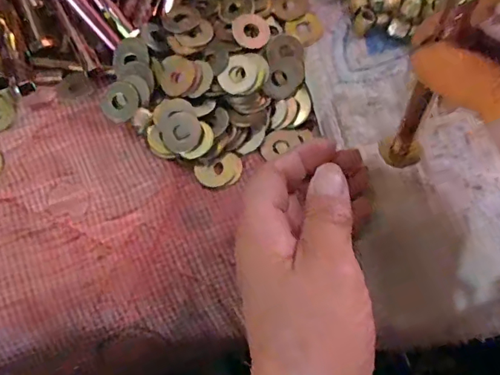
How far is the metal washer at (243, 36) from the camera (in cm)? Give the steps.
Opposite edges: (232, 31), (270, 31)
True span: about 2.5 cm
Apparent span = 270 - 232 = 38 px
Focal length: about 470 px
Distance = focal length * true span / apparent span = 470 * 2.5 / 38 = 30.9 cm
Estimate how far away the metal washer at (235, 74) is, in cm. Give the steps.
Opposite edges: (217, 76), (257, 76)
True span: about 2.5 cm
Apparent span = 257 - 217 = 40 px
Distance = focal length * true span / apparent span = 470 * 2.5 / 40 = 29.4 cm
